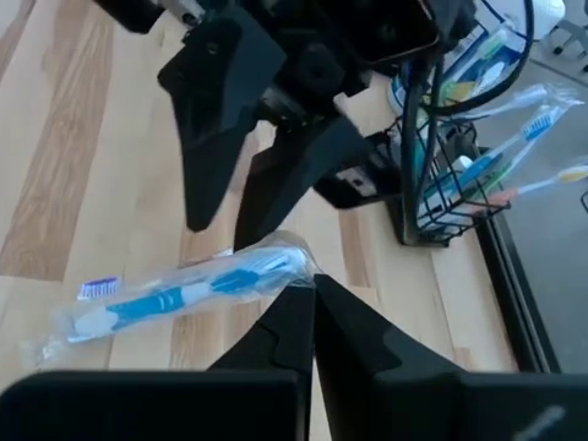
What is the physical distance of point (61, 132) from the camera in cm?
35.4

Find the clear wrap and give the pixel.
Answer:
[293, 260]

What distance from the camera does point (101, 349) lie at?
28.7 cm

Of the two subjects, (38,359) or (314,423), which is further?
(314,423)

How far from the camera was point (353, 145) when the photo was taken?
18.6 centimetres

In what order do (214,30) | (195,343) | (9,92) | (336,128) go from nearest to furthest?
(214,30) → (336,128) → (195,343) → (9,92)

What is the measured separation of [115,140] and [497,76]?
460mm

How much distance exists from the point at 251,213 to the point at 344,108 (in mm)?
434

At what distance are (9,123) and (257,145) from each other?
0.240m

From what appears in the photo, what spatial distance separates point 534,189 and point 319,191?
12.01 inches

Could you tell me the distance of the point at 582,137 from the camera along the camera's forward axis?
10.888 feet

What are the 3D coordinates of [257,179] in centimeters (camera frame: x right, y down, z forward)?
(-1.7, -1.9, 18.5)

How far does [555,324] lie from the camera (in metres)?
2.018

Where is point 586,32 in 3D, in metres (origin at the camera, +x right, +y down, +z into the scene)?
(2.824, -1.822, 3.970)

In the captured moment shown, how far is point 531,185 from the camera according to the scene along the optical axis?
17.05 inches

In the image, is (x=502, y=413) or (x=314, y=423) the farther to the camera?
(x=314, y=423)

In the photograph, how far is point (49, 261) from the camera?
29.9cm

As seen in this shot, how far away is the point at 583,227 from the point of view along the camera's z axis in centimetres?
261.8
